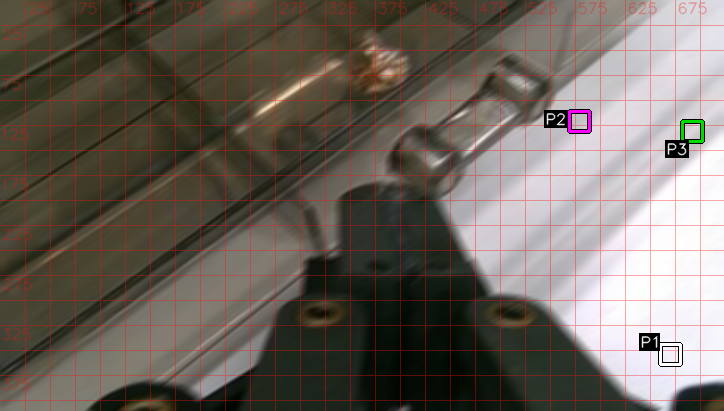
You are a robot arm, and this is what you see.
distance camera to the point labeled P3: 0.164 m.
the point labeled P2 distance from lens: 0.170 m.
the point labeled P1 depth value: 0.129 m.
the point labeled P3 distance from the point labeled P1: 0.072 m.
